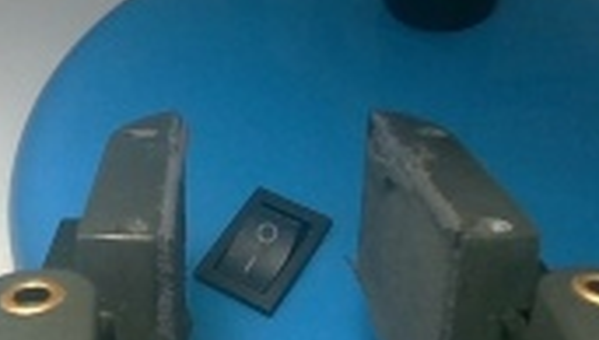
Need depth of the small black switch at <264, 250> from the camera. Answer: Approx. 0.127 m
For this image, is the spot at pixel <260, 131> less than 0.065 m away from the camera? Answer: Nope
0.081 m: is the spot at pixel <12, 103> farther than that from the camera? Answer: Yep
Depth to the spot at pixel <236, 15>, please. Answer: Approx. 0.164 m
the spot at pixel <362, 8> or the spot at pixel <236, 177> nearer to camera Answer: The spot at pixel <236, 177>
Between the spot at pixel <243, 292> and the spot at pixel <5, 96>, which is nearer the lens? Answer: The spot at pixel <243, 292>
